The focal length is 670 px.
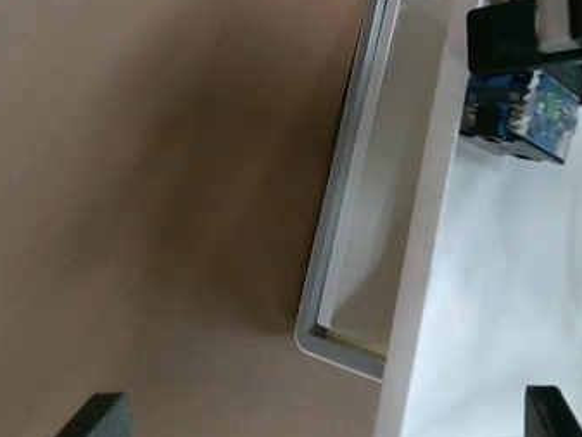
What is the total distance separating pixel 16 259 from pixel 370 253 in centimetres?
23.2

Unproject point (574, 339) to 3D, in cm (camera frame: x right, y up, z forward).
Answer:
(14.0, -6.0, 32.3)

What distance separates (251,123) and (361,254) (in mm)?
125

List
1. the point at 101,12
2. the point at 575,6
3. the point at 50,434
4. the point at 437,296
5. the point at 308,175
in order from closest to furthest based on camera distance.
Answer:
the point at 575,6 < the point at 437,296 < the point at 101,12 < the point at 50,434 < the point at 308,175

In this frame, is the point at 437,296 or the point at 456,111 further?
the point at 437,296

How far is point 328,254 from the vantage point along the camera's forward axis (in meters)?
0.477

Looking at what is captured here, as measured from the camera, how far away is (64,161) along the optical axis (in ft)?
1.184

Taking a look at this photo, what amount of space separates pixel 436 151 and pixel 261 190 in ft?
0.757

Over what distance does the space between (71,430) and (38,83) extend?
0.802 ft

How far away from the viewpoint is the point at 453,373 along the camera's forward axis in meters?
0.272

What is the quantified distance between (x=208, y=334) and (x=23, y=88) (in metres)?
0.187

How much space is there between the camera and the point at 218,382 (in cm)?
45.4

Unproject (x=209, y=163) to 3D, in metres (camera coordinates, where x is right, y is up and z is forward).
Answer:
(-0.049, 0.035, 0.419)

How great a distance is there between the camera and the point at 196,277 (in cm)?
42.7

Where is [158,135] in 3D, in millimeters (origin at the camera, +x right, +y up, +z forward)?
(-75, 48, 393)

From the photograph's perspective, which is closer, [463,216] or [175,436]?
[463,216]

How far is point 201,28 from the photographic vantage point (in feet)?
1.305

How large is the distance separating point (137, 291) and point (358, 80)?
209 millimetres

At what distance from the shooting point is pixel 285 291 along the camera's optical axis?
47.9 cm

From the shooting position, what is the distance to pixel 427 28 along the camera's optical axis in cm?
47.0

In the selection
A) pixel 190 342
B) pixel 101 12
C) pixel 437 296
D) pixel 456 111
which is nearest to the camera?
pixel 456 111

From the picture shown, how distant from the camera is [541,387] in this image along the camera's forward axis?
146mm

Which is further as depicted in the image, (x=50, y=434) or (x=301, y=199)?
(x=301, y=199)
